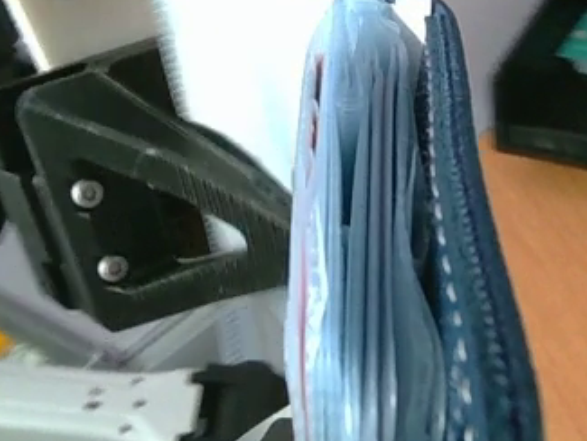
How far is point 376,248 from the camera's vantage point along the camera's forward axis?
6.9cm

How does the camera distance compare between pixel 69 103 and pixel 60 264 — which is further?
pixel 60 264

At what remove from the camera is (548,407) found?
0.485 metres

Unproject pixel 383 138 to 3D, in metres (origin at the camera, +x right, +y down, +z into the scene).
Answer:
(0.010, -0.009, 0.075)

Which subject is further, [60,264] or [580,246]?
[580,246]

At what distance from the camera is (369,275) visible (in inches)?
2.66

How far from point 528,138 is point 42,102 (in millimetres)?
492

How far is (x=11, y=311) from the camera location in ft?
2.587

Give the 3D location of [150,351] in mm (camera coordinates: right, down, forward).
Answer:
(-164, 152, 847)

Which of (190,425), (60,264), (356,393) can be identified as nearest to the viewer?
(356,393)

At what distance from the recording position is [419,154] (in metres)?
0.077

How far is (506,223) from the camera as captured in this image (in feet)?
1.978

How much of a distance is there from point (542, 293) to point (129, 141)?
448 millimetres

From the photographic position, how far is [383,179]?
73 mm

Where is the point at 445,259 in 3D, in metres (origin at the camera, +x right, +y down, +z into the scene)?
(0.015, 0.004, 0.069)

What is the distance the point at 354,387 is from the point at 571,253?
523 mm

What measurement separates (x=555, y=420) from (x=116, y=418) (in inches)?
11.57

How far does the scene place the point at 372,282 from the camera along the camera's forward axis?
6.7 centimetres

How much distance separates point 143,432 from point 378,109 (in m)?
0.432

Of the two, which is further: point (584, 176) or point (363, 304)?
point (584, 176)

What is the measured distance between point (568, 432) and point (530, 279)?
13.1 centimetres

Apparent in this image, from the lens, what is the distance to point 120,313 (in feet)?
0.622

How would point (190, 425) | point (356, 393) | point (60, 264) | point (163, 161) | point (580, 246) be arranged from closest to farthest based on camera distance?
point (356, 393)
point (163, 161)
point (60, 264)
point (190, 425)
point (580, 246)
